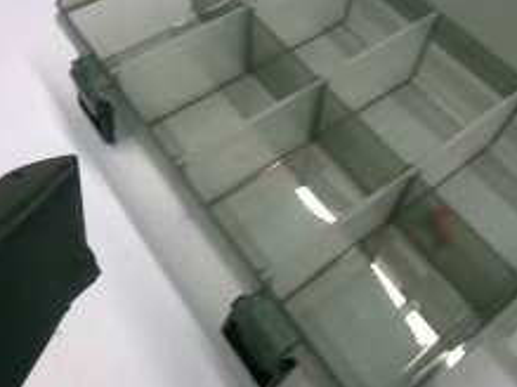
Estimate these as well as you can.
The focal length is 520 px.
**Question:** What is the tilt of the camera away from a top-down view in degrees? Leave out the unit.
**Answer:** 28

